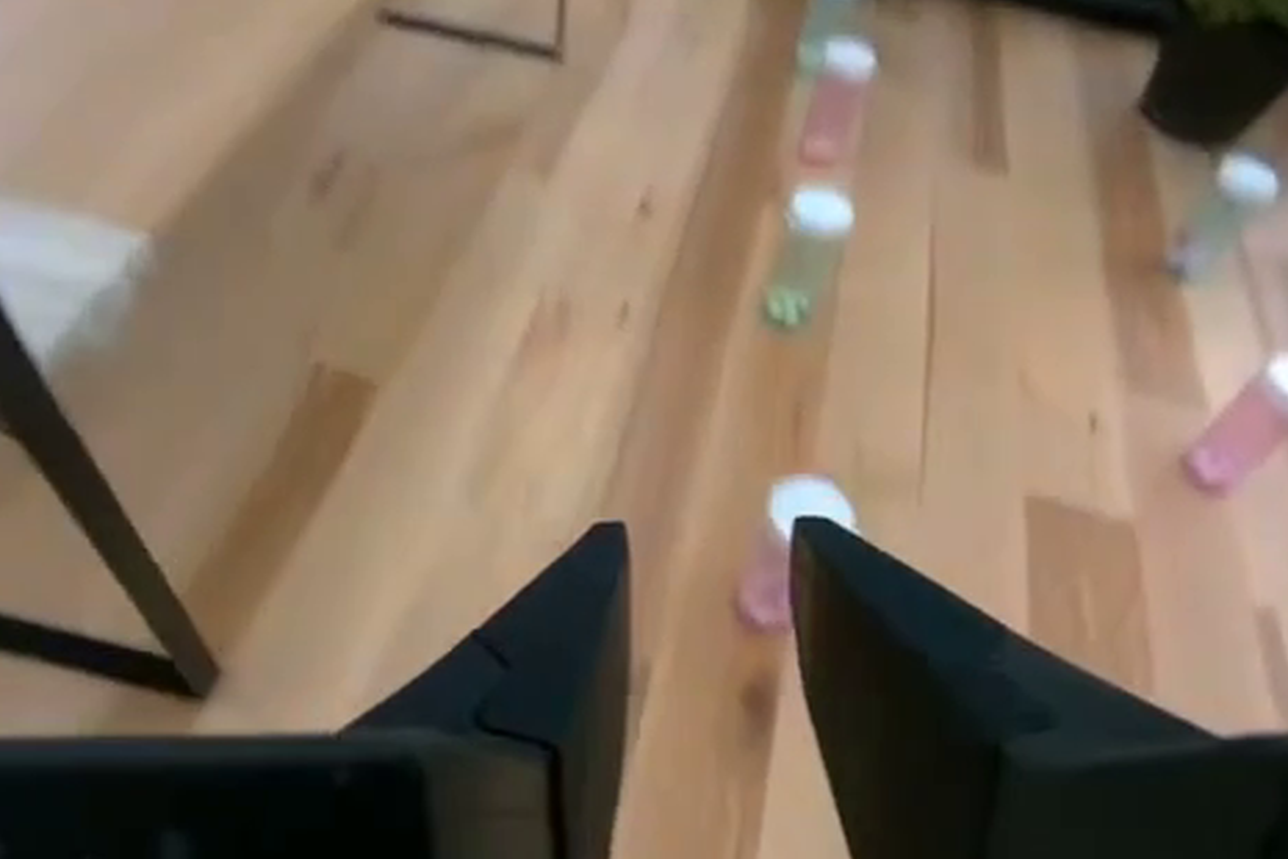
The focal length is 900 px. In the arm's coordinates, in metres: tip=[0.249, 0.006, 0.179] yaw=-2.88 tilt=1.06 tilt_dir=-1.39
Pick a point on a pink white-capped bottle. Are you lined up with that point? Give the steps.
Pink white-capped bottle: at (1286, 397)
Where the gripper would land if it went straight down: below the image
Gap right in the image ≈ 0.264 m
Gap up in the image ≈ 0.167 m
Image right, in the arm's axes = (cos(yaw), sin(yaw)) = (cos(-2.88), sin(-2.88)) = (-0.966, -0.259)
Image up, in the arm's axes = (-sin(yaw), cos(yaw)) = (0.259, -0.966)
Move = gap right × image right + gap up × image up = 0.264 × (-0.966, -0.259) + 0.167 × (0.259, -0.966) = (-0.212, -0.230) m
Target = tip + move = (0.249, 0.006) + (-0.212, -0.230) = (0.037, -0.224) m
Length of the move = √((-0.212)² + (-0.230)²) = 0.313 m
Lined up (within 0.02 m)? 0.313 ≥ 0.02, so no
